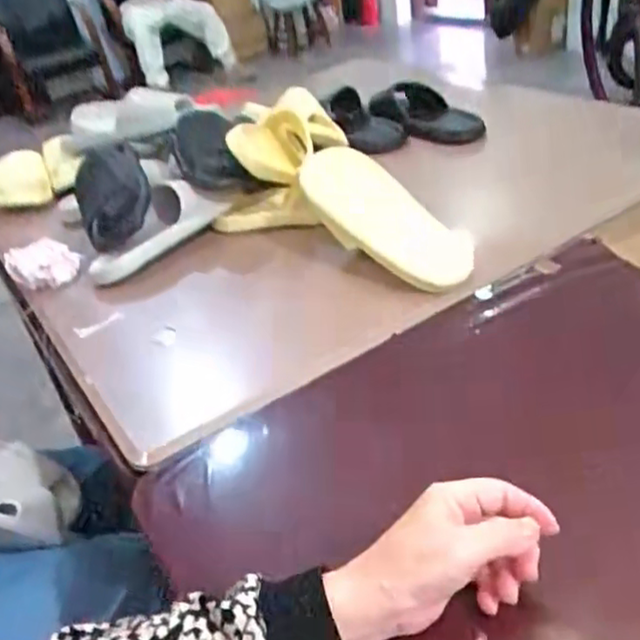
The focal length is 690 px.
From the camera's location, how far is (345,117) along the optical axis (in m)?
1.216

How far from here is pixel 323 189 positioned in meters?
0.981

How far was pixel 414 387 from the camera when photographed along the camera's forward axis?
2.488 ft

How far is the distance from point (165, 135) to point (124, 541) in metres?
0.591

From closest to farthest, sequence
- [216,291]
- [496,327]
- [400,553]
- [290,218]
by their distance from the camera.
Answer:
[400,553] → [496,327] → [216,291] → [290,218]

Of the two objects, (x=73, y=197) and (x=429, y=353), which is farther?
(x=73, y=197)

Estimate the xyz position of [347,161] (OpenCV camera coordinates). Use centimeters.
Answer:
(3.7, -20.8, 90.3)

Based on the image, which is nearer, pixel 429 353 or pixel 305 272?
pixel 429 353

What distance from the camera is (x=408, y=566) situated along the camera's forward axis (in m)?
0.391

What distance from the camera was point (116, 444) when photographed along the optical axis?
2.164 feet

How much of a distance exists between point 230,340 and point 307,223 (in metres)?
0.210

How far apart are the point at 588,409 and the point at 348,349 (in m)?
0.271

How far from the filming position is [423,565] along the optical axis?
15.37 inches

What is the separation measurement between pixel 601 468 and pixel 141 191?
66.0 centimetres

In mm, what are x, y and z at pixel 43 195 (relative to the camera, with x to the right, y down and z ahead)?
(-445, -201, 1112)

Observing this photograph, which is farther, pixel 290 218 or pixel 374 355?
pixel 290 218

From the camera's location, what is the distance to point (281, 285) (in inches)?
32.60

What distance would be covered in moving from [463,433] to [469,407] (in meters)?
0.032

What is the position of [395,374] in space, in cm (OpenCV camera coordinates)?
(8.3, 6.0, 75.2)

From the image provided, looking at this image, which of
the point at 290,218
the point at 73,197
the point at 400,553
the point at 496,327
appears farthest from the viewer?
the point at 73,197

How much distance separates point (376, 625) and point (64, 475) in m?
0.722

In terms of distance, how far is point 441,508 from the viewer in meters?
0.416

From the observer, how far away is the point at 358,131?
1242mm
